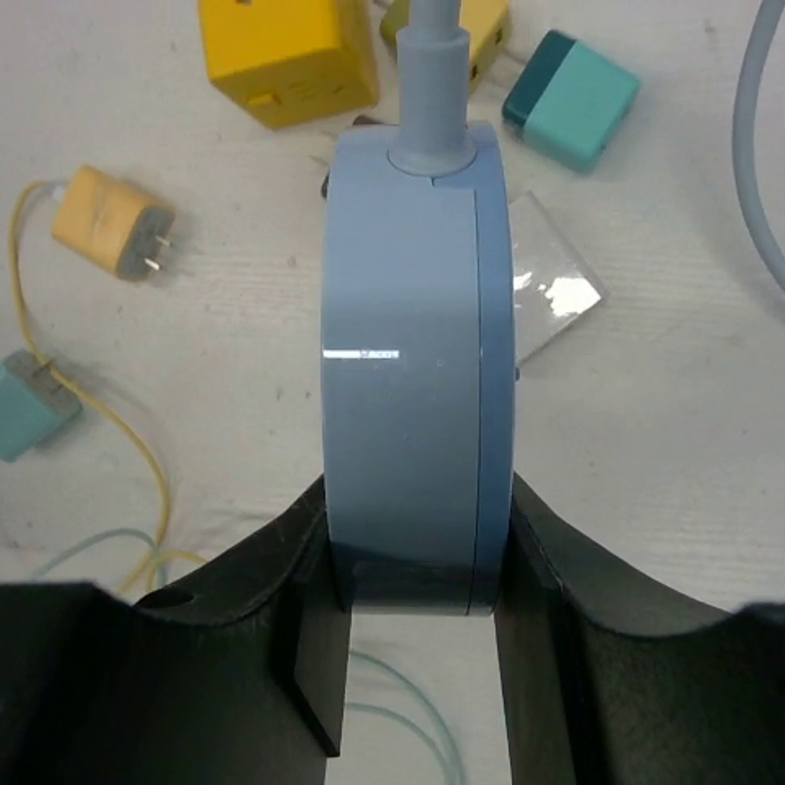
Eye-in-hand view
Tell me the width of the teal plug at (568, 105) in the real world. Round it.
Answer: Just about 4 centimetres.
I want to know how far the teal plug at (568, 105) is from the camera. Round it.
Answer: Looks like 26 centimetres.
